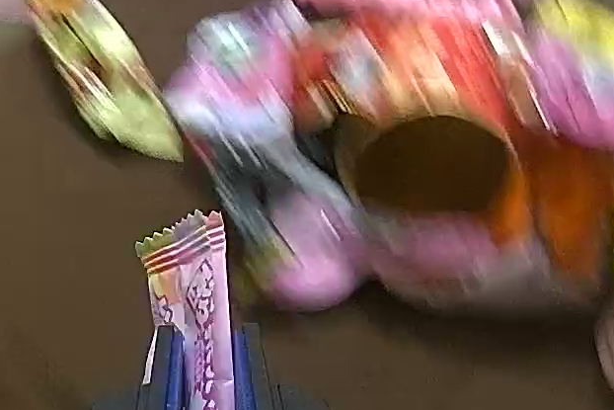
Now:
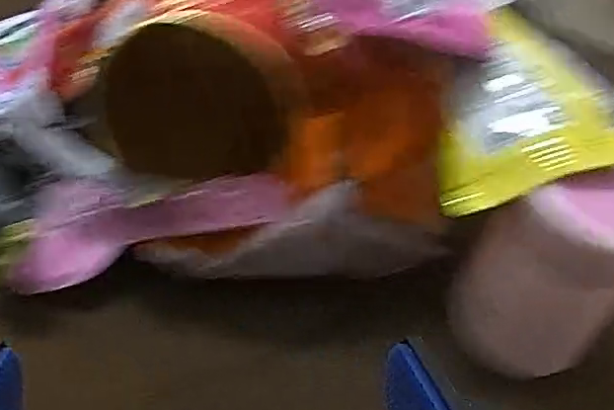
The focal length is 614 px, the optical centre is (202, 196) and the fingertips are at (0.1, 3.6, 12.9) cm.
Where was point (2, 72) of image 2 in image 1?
[237, 90]
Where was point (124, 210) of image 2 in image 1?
[365, 246]
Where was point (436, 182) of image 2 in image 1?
[603, 245]
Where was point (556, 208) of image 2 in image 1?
out of view
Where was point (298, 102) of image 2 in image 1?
[510, 170]
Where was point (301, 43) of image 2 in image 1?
[514, 114]
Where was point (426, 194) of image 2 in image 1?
[593, 254]
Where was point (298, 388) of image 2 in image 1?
[484, 402]
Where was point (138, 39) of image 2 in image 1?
[415, 122]
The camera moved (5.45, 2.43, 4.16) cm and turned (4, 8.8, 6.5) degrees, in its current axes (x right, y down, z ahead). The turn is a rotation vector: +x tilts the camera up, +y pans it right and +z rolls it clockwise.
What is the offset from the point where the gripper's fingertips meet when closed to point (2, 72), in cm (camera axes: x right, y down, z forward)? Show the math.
Match in image 1: (237, 90)
Lens distortion: too large to triangulate
Estimated depth: about 25.5 cm
Right of the camera: about -8.8 cm
Down from the camera: about -5.4 cm
Offset = (right, down, depth) - fingertips = (-8.8, -5.4, 25.5) - (0.1, 3.6, 12.9) = (-8.9, -9.0, 12.6) cm
Between the fingers? no
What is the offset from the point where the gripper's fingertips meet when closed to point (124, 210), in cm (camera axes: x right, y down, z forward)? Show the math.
Match in image 1: (365, 246)
Lens distortion: small
With the camera's turn undone = (365, 246) rotated by (-4, -8.8, -6.5) degrees = (275, 274)
Disparity in x = 275 - 124 = 151 px
Pixels from centre = 275 - 202 = 73 px
Depth = (focal length * move right - pixels from centre * move ahead) / disparity = (614 * 5.45 - 73 * 4.16) / 151 = (3346.3 - 303.68) / 151 = 3042.62 / 151 = 20.1 cm
Right of the camera = (x - centre x) * depth / focal length = (124 - 202) * 20.1 / 614 = -2.6 cm
Down from the camera = (y - centre y) * depth / focal length = (210 - 196) * 20.1 / 614 = 0.5 cm
Offset = (right, down, depth) - fingertips = (-2.6, 0.5, 20.1) - (0.1, 3.6, 12.9) = (-2.7, -3.1, 7.2) cm
Between the fingers? no
